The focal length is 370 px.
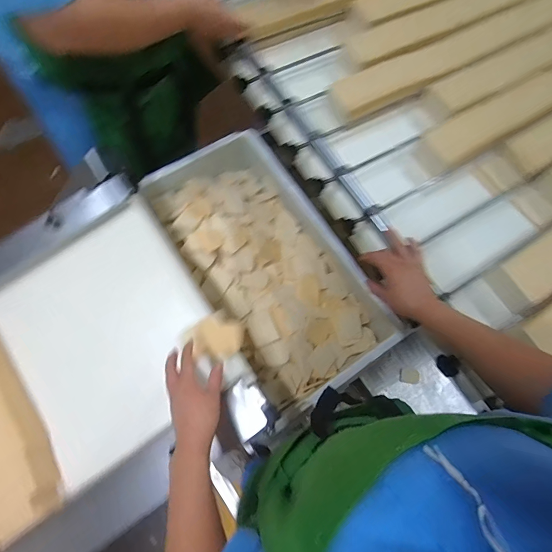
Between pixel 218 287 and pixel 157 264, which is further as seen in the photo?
pixel 218 287

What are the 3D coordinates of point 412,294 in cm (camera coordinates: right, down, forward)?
(20.6, 2.7, 55.6)

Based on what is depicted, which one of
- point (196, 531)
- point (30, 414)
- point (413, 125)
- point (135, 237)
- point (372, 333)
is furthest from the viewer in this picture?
point (372, 333)

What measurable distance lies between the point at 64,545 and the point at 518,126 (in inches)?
47.41

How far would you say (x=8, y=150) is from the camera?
2082 mm

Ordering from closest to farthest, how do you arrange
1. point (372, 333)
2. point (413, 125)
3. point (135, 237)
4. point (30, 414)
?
point (30, 414), point (135, 237), point (413, 125), point (372, 333)

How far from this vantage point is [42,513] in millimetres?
533

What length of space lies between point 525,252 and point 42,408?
0.964m

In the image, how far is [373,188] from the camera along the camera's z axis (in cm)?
79.8

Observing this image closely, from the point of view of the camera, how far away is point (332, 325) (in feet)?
2.974

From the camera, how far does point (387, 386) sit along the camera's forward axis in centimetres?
150.6

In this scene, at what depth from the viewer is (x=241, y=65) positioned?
79.4 cm

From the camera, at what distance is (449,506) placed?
0.226 metres

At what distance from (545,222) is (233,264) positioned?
0.651m

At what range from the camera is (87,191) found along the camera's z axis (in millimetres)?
723

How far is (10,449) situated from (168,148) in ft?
2.441

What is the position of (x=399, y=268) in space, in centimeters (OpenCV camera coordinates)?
(19.1, -1.2, 57.1)

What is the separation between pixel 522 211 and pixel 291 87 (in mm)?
517

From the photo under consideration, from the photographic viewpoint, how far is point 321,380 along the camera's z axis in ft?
2.793

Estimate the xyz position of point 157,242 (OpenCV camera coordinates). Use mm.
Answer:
(-229, -65, 711)

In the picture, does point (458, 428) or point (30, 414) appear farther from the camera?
point (30, 414)

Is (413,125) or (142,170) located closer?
(413,125)

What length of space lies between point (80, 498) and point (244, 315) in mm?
443
